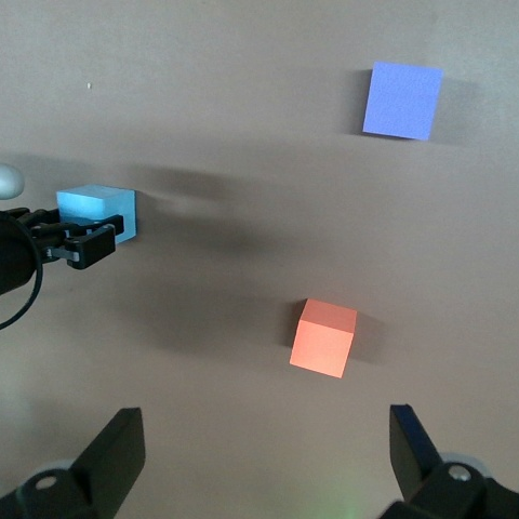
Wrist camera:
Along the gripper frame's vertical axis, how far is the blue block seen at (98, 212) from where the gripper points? Up: 3.1 in
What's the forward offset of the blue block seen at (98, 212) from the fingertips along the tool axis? 12.2 in
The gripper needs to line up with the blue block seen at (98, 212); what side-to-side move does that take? Left: 8.0 in
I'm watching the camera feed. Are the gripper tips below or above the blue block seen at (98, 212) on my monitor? Below
